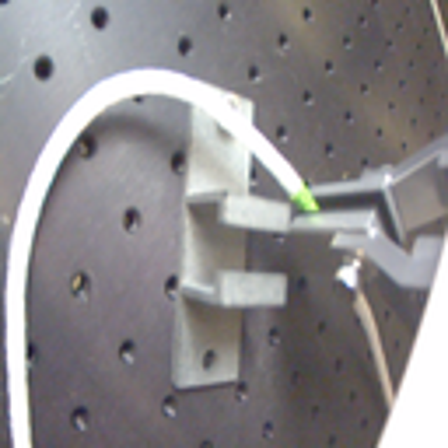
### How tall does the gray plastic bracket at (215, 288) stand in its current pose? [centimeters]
2.8 centimeters

